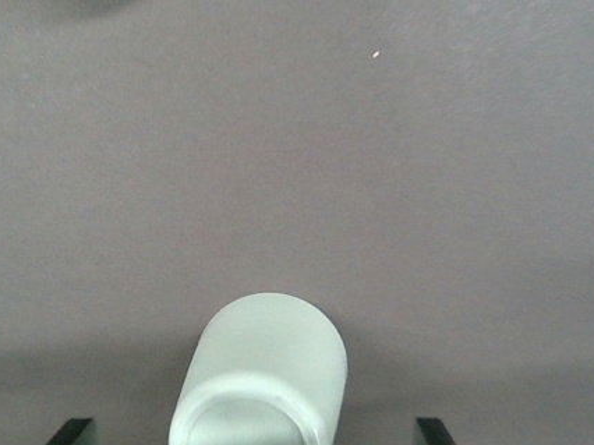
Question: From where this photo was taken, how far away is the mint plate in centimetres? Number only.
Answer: Mint plate not found.

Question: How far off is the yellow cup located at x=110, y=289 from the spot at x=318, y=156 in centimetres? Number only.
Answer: Not in the image.

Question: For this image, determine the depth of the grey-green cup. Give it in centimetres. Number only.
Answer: 17.4

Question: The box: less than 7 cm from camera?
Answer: Box not visible.

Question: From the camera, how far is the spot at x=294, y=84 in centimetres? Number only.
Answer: 25.0

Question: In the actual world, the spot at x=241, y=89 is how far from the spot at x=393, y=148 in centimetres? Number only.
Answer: 7.5

